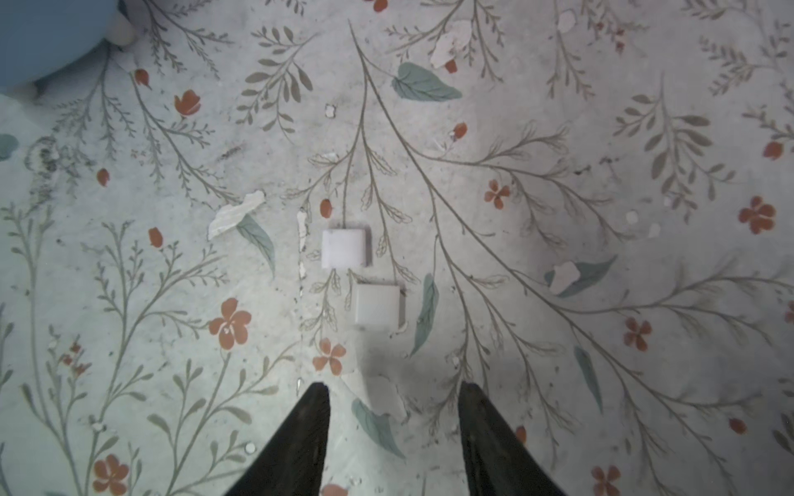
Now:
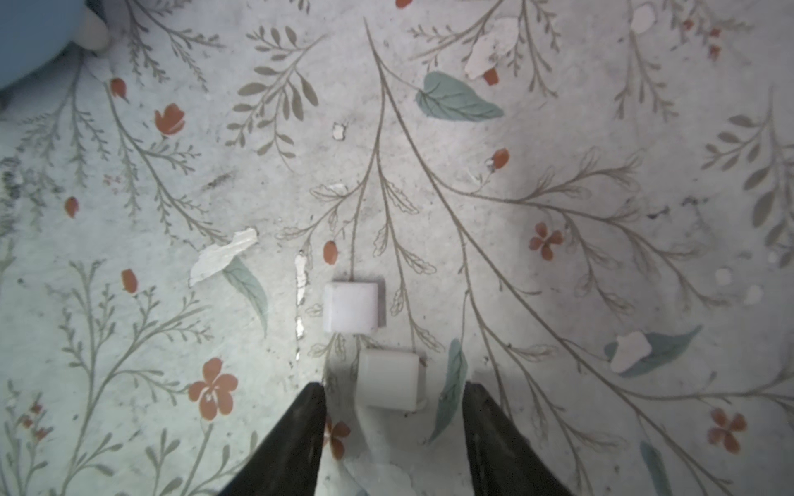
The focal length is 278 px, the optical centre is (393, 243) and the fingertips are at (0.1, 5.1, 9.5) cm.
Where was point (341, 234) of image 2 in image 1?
[334, 193]
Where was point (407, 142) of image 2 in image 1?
[386, 119]
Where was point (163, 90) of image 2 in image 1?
[181, 78]
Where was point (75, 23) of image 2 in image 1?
[108, 23]
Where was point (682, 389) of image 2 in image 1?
[604, 304]
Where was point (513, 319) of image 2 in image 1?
[473, 256]
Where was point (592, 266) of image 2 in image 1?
[533, 212]
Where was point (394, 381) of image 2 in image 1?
[381, 309]
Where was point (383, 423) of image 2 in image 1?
[372, 343]
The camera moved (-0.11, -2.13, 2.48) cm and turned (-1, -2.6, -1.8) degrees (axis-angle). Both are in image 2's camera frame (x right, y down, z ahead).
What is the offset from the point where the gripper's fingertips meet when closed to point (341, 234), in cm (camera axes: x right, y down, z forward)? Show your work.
In image 1: (334, 193)
Lens distortion: small
Corrected for the turn = (334, 193) rotated by (1, 2.6, 1.8) degrees = (349, 187)
Disparity in y = 187 - 234 = -47 px
Pixels from centre = 187 - 243 = -56 px
Depth = (focal length × move down - pixels from centre × move ahead) / disparity = (278 × (-2.13) - (-56) × 2.48) / (-47) = (-592.14 - (-138.88)) / (-47) = -453.26 / (-47) = 9.6 cm
Right of the camera = (x - centre x) × depth / focal length = (341 - 393) × 9.6 / 278 = -1.8 cm
Down from the camera = (y - centre y) × depth / focal length = (234 - 243) × 9.6 / 278 = -0.3 cm
Offset = (right, down, depth) - fingertips = (-1.8, -0.3, 9.6) - (0.1, 5.1, 9.5) = (-1.9, -5.4, 0.1) cm
Would the fingertips close on that exact spot? no
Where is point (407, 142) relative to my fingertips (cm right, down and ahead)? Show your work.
In image 1: (386, 119)
Lens distortion: small, but non-square pixels can throw off triangulation
Estimated depth ≈ 10.6 cm
Right of the camera ≈ 0.5 cm
Down from the camera ≈ -3.6 cm
Offset = (right, down, depth) - fingertips = (0.5, -3.6, 10.6) - (0.1, 5.1, 9.5) = (0.4, -8.7, 1.1) cm
Would the fingertips close on that exact spot? no
